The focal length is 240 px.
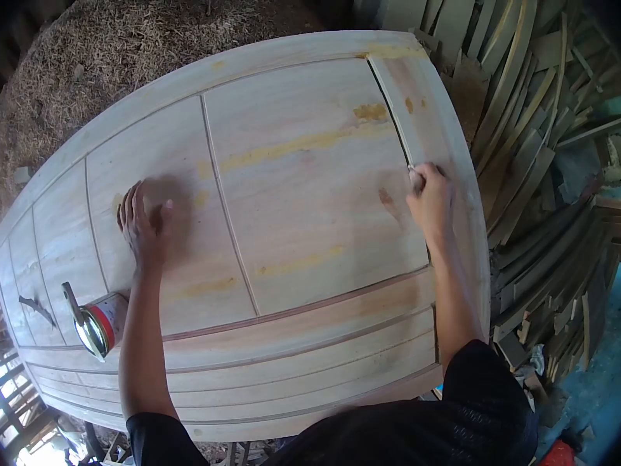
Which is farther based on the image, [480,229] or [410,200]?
[480,229]

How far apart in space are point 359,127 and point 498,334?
1.770 m

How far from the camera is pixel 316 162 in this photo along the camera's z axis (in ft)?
1.324

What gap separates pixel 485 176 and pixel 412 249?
1047mm

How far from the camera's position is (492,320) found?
1289 millimetres

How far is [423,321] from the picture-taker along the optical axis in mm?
453

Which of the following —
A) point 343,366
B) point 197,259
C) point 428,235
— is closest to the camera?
point 428,235

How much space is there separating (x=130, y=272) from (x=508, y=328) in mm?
2183

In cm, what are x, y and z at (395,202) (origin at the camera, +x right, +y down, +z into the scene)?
(15.5, -5.8, 41.8)

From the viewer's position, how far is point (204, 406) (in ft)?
1.357

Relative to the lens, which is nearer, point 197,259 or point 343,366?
point 197,259

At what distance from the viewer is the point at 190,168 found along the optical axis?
1.247 feet

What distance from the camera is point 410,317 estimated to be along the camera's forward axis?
44.2cm

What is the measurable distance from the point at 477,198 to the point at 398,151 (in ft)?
0.704

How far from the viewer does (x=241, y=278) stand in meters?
0.403

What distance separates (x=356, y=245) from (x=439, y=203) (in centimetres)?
16.1

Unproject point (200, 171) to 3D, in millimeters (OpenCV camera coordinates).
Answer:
(-194, -110, 384)

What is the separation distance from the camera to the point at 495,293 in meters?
1.369

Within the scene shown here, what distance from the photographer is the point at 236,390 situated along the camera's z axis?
41.6cm

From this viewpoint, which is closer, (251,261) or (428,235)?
(428,235)

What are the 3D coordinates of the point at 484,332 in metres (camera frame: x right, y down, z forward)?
(0.449, 0.252, 0.453)

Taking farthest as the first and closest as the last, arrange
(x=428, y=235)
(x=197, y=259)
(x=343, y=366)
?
(x=343, y=366)
(x=197, y=259)
(x=428, y=235)

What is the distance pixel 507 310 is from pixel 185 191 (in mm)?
2106
